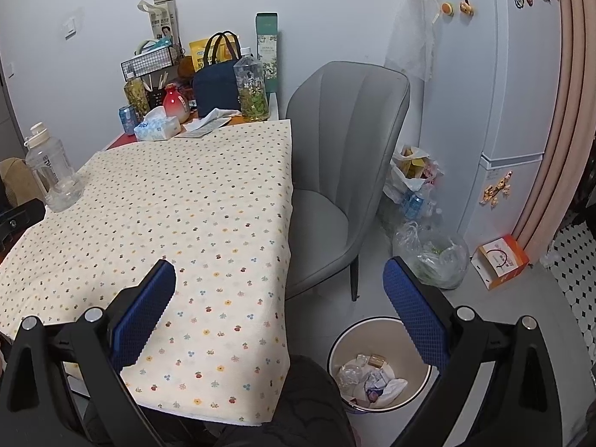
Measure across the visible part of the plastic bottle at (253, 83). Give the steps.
Actual size ≈ 8.2 cm
Edges: (237, 86), (264, 82)
Size in the image = √((264 − 237)² + (86 − 82)²) = 27 px
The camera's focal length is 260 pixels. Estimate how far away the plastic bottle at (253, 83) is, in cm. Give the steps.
Distance = focal length × actual size ÷ size in the image = 260 × 8.2 ÷ 27 = 79.0 cm
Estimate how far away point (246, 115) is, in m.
0.813
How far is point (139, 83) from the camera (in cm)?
92.1
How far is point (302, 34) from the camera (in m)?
1.026
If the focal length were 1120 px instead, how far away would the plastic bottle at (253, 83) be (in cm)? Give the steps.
Distance = focal length × actual size ÷ size in the image = 1120 × 8.2 ÷ 27 = 340.1 cm
